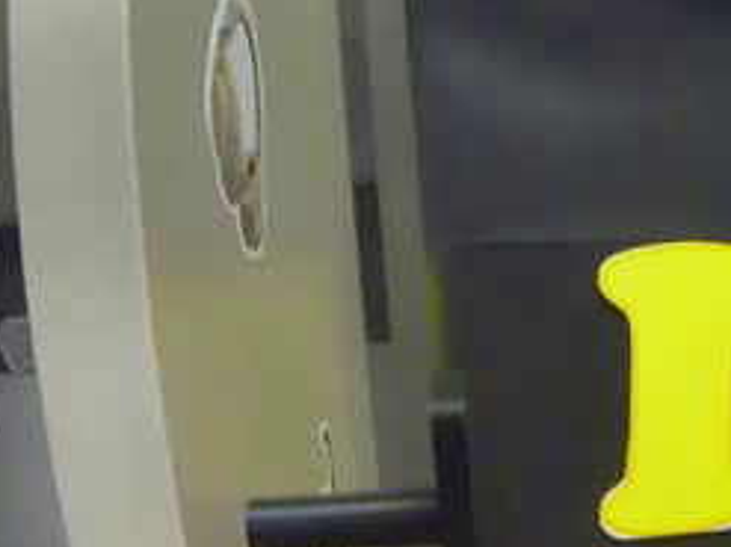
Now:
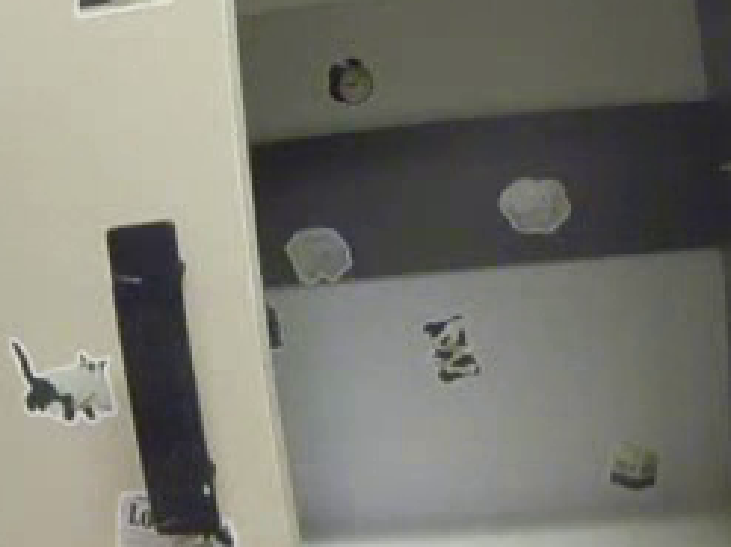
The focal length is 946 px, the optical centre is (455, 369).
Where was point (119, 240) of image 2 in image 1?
out of view
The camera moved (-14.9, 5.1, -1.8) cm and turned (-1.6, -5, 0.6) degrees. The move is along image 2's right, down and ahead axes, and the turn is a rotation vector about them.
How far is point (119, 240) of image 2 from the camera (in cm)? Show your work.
Match in image 1: out of view, so can't triangulate
Depth ≈ 33.0 cm
